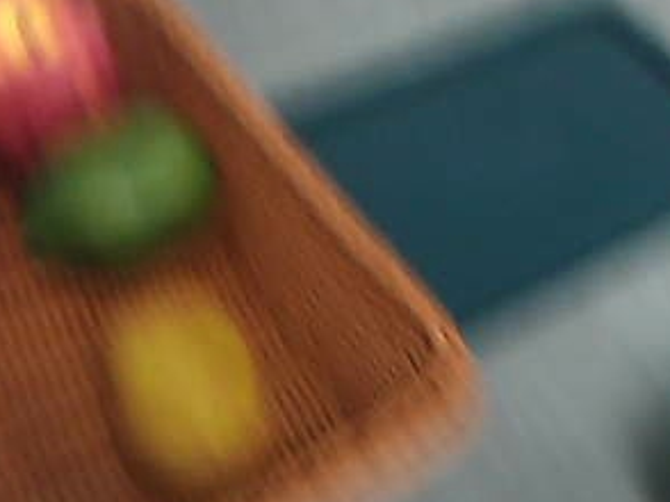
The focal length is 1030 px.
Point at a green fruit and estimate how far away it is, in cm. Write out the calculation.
Position in the image: (131, 185)
Edges: (27, 243), (204, 145)
Span in pixels = √((204 - 27)² + (243 - 145)²) = 202 px
True span ≈ 8.2 cm
Distance = focal length · true span / span in pixels = 1030 · 8.2 / 202 = 41.8 cm
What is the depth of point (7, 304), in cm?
43.0
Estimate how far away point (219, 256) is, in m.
0.457
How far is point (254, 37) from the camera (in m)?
0.571
